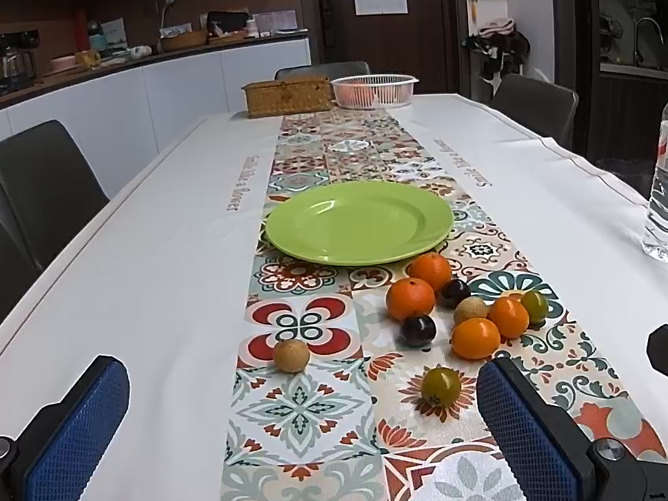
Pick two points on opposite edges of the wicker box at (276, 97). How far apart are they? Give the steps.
Physical span ≈ 24.9 cm
Edge pixels: (246, 100), (330, 92)
Span in pixels = √((330 - 246)² + (100 - 92)²) = 84 px
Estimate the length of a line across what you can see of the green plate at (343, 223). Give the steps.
Physical span ≈ 21.4 cm
Edge pixels: (265, 227), (452, 219)
Span in pixels = √((452 - 265)² + (227 - 219)²) = 187 px
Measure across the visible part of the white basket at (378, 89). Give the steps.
Physical span ≈ 23.5 cm
Edge pixels: (334, 95), (413, 87)
Span in pixels = √((413 - 334)² + (95 - 87)²) = 79 px
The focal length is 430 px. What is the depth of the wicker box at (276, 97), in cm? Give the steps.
Depth = focal length × physical span / span in pixels = 430 × 24.9 / 84 = 127.5 cm
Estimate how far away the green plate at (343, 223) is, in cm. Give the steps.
Depth = focal length × physical span / span in pixels = 430 × 21.4 / 187 = 49.2 cm
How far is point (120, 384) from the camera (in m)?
0.10
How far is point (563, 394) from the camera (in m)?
0.24
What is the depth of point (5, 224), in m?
0.94
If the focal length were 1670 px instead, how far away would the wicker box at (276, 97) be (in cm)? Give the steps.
Depth = focal length × physical span / span in pixels = 1670 × 24.9 / 84 = 495.0 cm
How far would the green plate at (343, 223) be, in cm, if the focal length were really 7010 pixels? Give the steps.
Depth = focal length × physical span / span in pixels = 7010 × 21.4 / 187 = 802.2 cm
